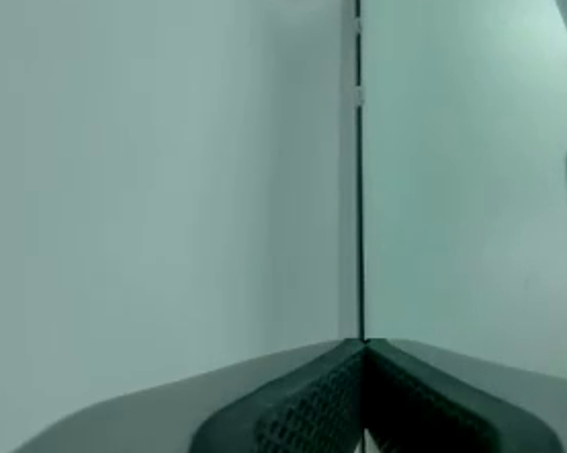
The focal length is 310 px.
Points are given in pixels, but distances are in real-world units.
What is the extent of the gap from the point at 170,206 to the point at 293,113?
626 mm

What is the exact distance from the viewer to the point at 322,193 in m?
1.013

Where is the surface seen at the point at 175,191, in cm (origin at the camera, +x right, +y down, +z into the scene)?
(-24.6, -7.5, 70.2)

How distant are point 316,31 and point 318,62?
0.166 metres

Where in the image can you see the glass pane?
(447, 136)

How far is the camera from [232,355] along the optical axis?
839 millimetres

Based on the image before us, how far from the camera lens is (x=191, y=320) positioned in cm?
73.0

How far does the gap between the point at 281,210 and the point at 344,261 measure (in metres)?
0.285

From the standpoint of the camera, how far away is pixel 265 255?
1004 millimetres

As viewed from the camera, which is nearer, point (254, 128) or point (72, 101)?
point (72, 101)

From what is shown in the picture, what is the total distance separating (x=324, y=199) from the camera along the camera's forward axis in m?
1.006

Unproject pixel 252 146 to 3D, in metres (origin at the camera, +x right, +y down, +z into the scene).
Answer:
(-0.100, -0.246, 0.956)

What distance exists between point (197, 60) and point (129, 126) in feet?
0.919

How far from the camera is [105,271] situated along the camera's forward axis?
1.821ft

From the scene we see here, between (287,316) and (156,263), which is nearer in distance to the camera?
(156,263)

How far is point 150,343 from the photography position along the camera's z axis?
629 mm

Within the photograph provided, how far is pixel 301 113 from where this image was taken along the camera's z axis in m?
1.092

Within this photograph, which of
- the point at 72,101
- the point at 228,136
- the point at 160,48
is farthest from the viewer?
the point at 228,136
